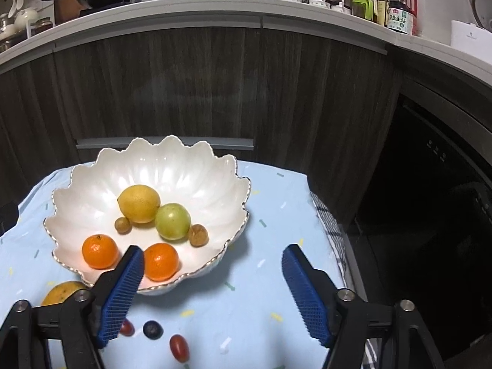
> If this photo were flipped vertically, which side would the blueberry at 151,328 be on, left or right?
left
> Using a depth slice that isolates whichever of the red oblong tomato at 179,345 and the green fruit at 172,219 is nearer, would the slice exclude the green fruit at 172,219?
yes
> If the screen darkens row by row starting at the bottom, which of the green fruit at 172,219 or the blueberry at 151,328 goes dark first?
the blueberry
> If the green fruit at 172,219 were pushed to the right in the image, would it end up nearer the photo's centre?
yes
